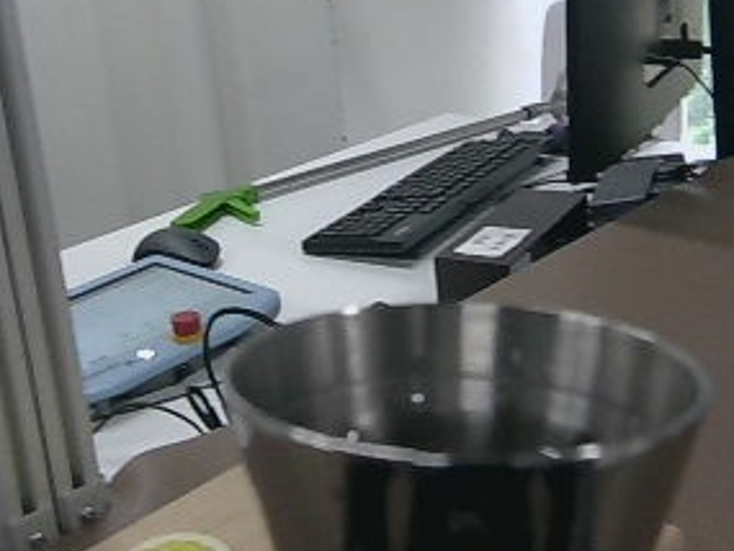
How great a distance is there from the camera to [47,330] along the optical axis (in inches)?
25.77

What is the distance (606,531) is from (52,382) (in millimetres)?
584

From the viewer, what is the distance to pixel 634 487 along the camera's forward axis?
0.110m

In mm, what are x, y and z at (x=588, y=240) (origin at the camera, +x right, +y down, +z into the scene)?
(196, -31, 1065)

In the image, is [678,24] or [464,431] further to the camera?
[678,24]

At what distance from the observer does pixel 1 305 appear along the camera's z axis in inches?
24.82

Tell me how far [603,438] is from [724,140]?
123.3cm

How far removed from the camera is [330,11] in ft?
8.480

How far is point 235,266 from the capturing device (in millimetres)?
1378

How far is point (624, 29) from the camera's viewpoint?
46.02 inches

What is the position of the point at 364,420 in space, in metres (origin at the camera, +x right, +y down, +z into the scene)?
(0.000, 0.015, 0.131)

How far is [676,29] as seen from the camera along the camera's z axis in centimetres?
133.0

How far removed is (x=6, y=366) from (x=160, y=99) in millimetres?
2324

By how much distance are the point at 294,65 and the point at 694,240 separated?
175.3 cm

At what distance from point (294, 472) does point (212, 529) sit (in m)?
0.563

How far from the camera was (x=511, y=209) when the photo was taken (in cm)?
126.9

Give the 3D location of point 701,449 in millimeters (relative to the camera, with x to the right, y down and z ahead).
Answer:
(197, 101, 721)

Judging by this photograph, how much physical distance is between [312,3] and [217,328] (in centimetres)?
160.3

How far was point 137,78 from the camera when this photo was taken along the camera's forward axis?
2.919 meters
